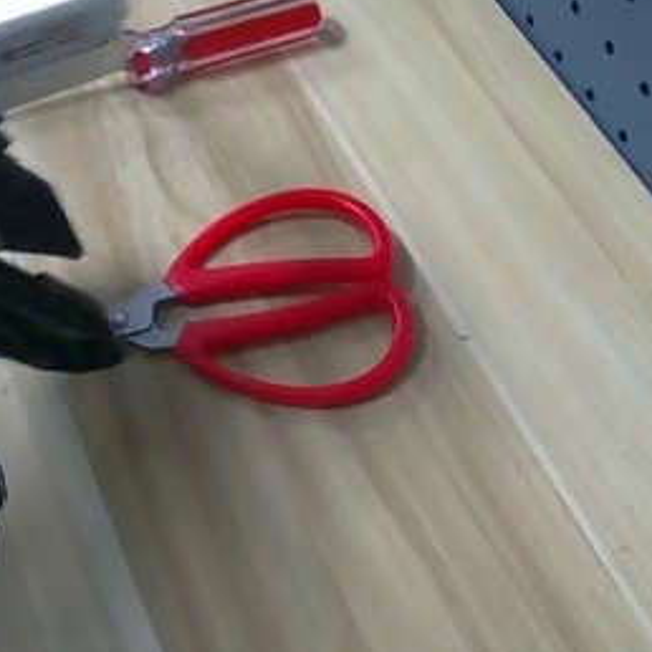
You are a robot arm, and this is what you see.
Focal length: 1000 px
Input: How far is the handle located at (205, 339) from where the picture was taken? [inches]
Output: 13.4
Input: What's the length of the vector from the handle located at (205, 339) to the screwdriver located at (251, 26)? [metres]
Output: 0.150
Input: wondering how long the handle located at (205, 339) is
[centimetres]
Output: 7.3
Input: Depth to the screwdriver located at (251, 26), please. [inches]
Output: 16.0
